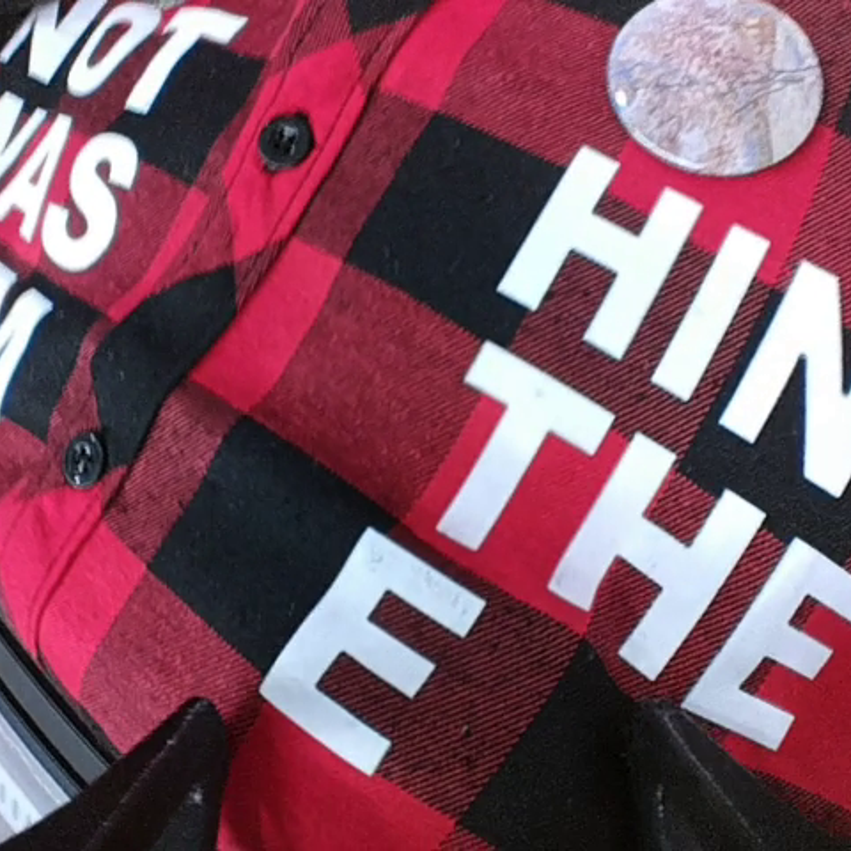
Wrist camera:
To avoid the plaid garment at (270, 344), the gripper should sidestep right.
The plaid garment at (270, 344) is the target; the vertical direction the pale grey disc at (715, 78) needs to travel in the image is down.
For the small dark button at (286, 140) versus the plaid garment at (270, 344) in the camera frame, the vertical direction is up.
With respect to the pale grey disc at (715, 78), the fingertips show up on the left side of the frame.
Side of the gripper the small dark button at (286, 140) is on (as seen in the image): left
